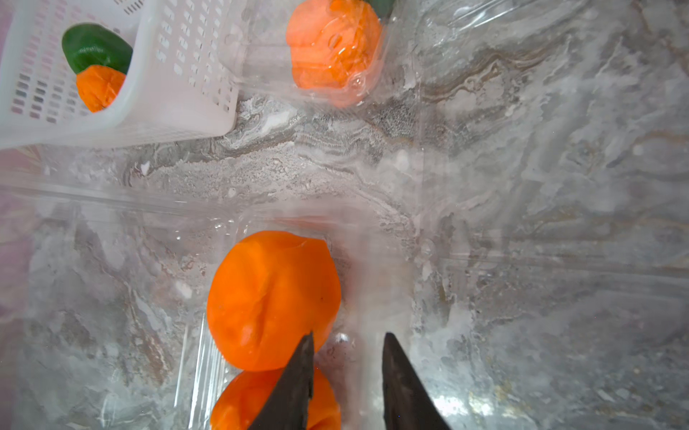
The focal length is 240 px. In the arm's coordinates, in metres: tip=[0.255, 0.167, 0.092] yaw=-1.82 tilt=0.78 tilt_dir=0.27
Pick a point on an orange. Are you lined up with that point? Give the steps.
Orange: at (276, 294)
Where the gripper would land if lowered straight down: (398, 311)
Gap right in the image: about -0.042 m
Gap up in the image: about 0.016 m
Image right, in the arm's axes = (cos(yaw), sin(yaw)) = (cos(-1.82), sin(-1.82)) = (-0.247, -0.969)
Image up, in the arm's axes = (-sin(yaw), cos(yaw)) = (0.969, -0.247)
Move = gap right * image right + gap up * image up = -0.042 * (-0.247, -0.969) + 0.016 * (0.969, -0.247) = (0.026, 0.037) m
Target = tip + move = (0.255, 0.167) + (0.026, 0.037) = (0.281, 0.204) m
Distance to move = sqrt(0.026^2 + 0.037^2) = 0.045 m
Lined up (within 0.02 m)? 0.045 >= 0.02, so no
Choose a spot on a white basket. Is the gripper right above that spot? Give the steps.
White basket: at (175, 102)
Where the gripper would land if lowered straight down: (398, 311)
Gap right in the image: about -0.148 m
Gap up in the image: about 0.144 m
Image right, in the arm's axes = (cos(yaw), sin(yaw)) = (cos(-1.82), sin(-1.82)) = (-0.247, -0.969)
Image up, in the arm's axes = (-sin(yaw), cos(yaw)) = (0.969, -0.247)
Move = gap right * image right + gap up * image up = -0.148 * (-0.247, -0.969) + 0.144 * (0.969, -0.247) = (0.176, 0.108) m
Target = tip + move = (0.255, 0.167) + (0.176, 0.108) = (0.431, 0.275) m
Distance to move = sqrt(0.176^2 + 0.108^2) = 0.206 m
Lined up (within 0.02 m)? 0.206 >= 0.02, so no
